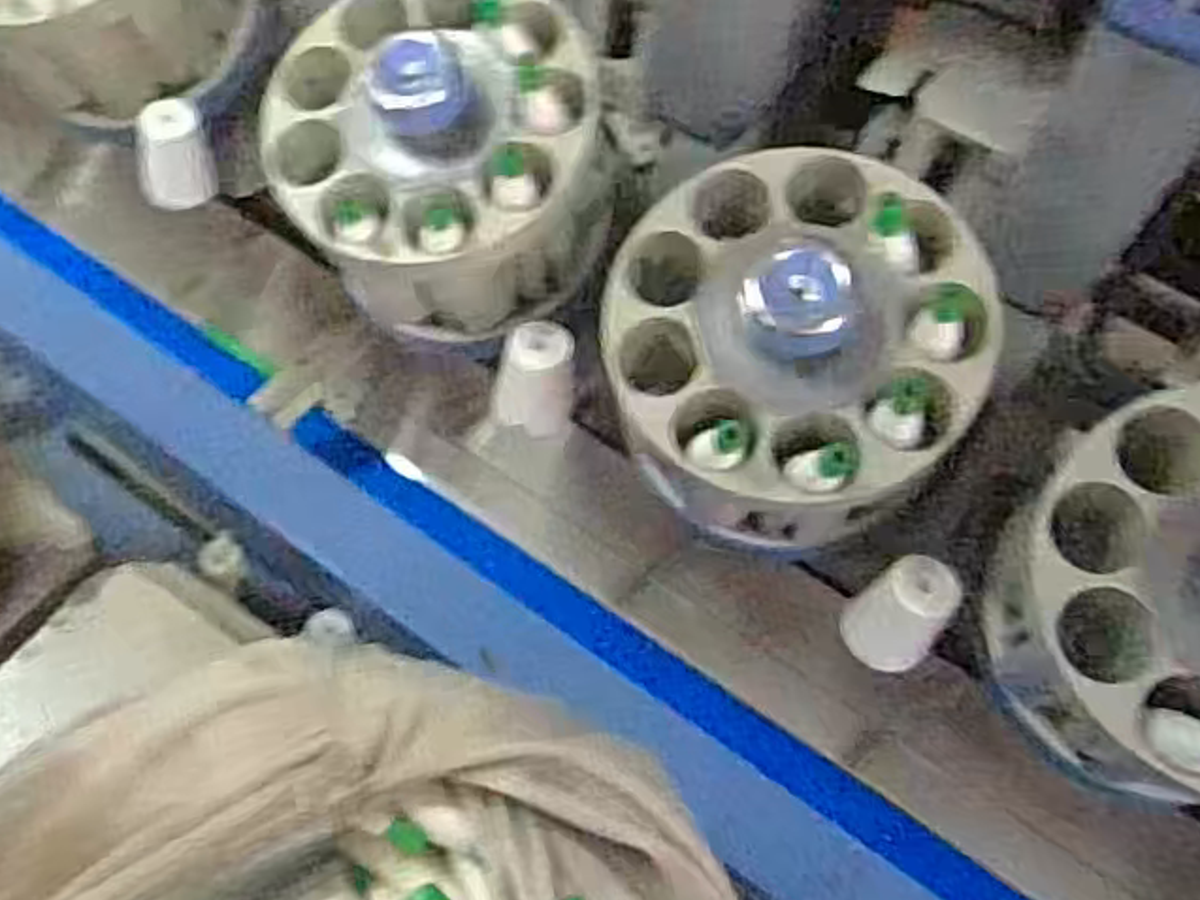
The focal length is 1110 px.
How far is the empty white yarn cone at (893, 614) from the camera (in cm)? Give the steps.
Edges: (853, 657), (954, 570)
Actual size ≈ 9.4 cm
Apparent size = √((954 − 853)² + (657 − 570)²) = 133 px
Depth = focal length × actual size ÷ apparent size = 1110 × 9.4 ÷ 133 = 78.5 cm
